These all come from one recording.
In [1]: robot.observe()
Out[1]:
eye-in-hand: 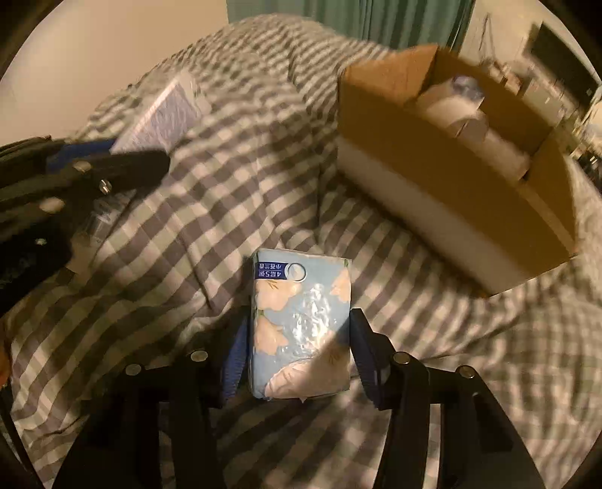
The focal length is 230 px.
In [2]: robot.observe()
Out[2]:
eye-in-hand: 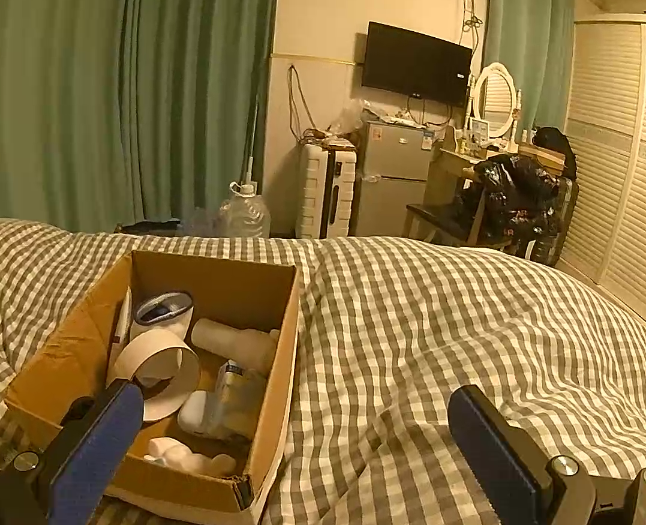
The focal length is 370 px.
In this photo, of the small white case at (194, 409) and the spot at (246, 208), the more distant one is the spot at (246, 208).
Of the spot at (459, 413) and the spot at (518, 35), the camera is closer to the spot at (459, 413).
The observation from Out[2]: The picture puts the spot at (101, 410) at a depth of 7.8cm.
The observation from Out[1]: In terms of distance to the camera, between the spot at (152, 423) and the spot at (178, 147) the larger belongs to the spot at (178, 147).
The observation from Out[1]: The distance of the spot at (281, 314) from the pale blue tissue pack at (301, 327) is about 1.1cm.
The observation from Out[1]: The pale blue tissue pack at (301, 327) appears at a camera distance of 10.3cm.
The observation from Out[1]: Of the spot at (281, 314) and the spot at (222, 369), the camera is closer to the spot at (222, 369).
